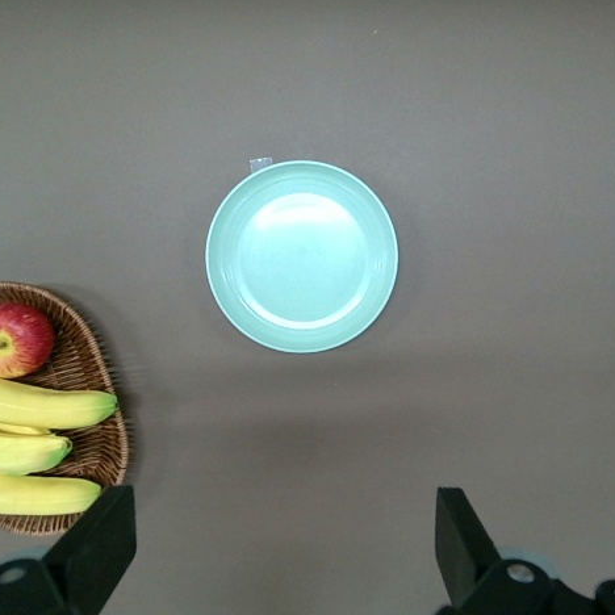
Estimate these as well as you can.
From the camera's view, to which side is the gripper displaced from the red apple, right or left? right
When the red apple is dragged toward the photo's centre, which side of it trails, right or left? left
